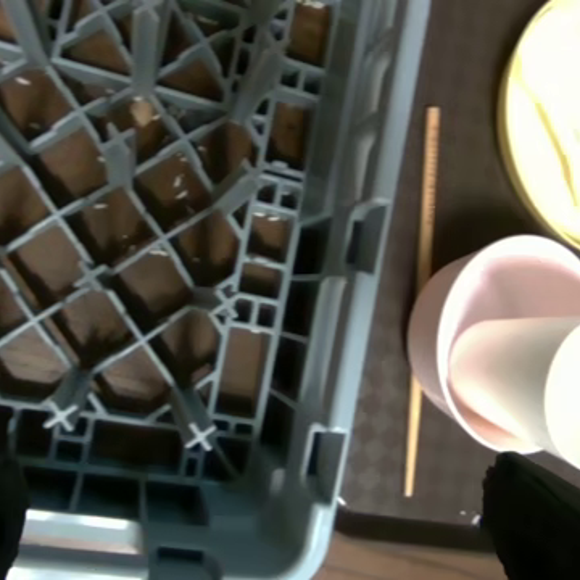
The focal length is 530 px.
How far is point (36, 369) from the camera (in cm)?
27.4
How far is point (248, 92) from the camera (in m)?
0.25
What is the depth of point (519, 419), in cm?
25.8
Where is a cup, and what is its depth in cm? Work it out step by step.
Pixel: (553, 376)
Edge pixels: (555, 318), (555, 453)
Size in the image = 453 - 318 = 135 px
Real size: about 6.4 cm
Distance = focal length * real size / size in the image = 530 * 6.4 / 135 = 25.1 cm
